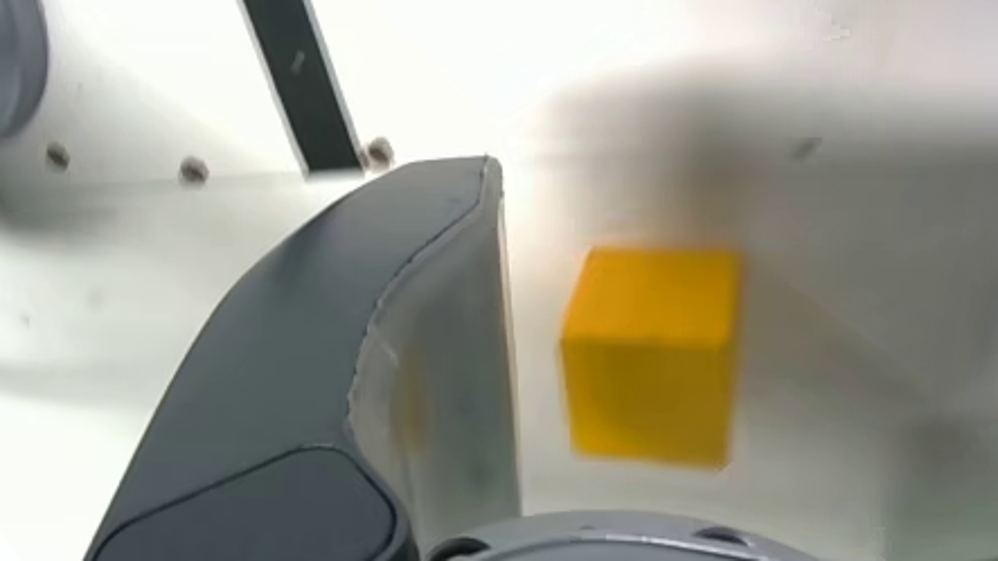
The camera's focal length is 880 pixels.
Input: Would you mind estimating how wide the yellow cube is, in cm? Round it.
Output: 4
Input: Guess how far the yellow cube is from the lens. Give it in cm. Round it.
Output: 21
